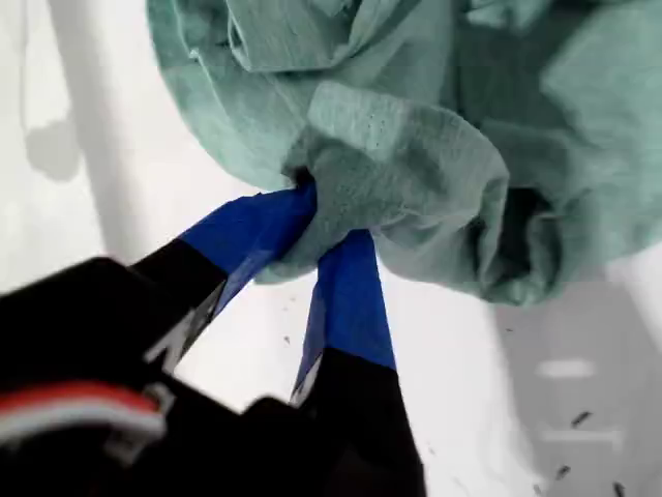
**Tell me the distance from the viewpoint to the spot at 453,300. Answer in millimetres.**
259

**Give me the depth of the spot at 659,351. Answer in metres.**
0.214

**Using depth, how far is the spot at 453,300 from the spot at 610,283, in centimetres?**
7.1

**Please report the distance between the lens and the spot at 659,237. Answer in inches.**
7.8

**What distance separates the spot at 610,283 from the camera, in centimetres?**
21.9

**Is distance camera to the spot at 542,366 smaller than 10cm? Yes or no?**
No

